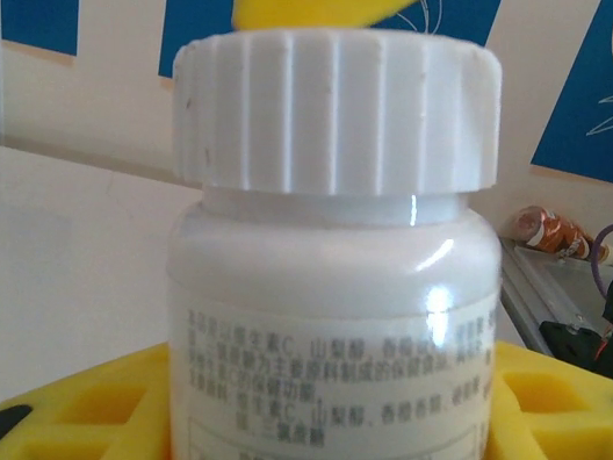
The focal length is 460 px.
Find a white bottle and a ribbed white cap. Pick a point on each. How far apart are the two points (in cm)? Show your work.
White bottle: pixel (333, 265), depth: about 4.5 cm
Ribbed white cap: pixel (303, 110), depth: about 4.2 cm
Offset across the image: about 1.5 cm
Depth offset = 4.5 - 4.2 = 0.3 cm
Total distance = sqrt(offset across the image^2 + depth offset^2) = sqrt(1.5^2 + 0.3^2) = 1.5 cm
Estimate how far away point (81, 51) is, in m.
0.606
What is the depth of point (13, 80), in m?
0.620
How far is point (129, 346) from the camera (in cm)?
35.1
